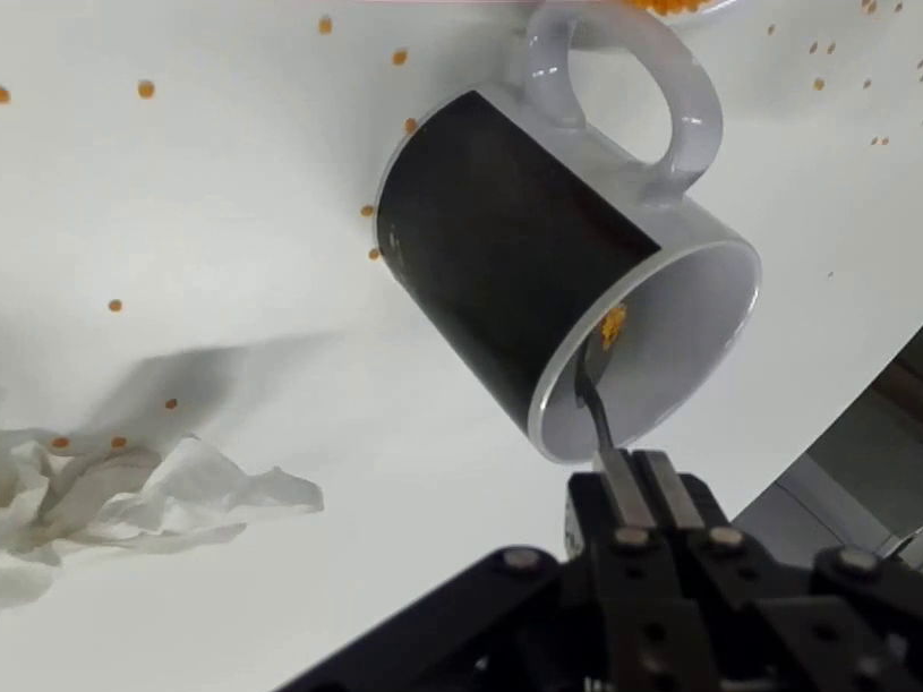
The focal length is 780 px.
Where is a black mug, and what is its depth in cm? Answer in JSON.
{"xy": [554, 250], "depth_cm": 21.2}
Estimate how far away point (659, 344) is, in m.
0.27
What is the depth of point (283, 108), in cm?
22.1
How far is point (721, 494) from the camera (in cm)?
75.9
